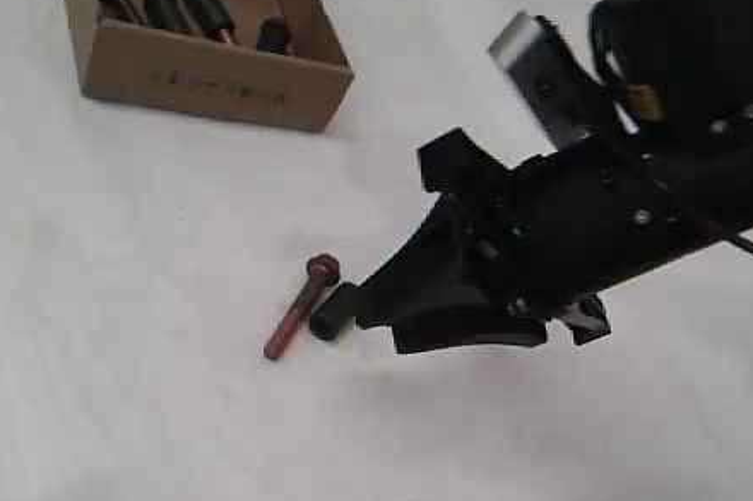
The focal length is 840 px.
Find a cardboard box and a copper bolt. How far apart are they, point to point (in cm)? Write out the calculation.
Cardboard box: at (129, 64), depth: about 44.8 cm
Copper bolt: at (322, 269), depth: about 46.2 cm
Offset in the image plane: about 14.6 cm
Depth offset = 46.2 - 44.8 = 1.4 cm
Distance = sqrt(offset in the image plane^2 + depth offset^2) = sqrt(14.6^2 + 1.4^2) = 14.7 cm
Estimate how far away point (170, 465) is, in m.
0.378
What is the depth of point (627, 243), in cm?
31.8
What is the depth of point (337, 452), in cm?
42.2
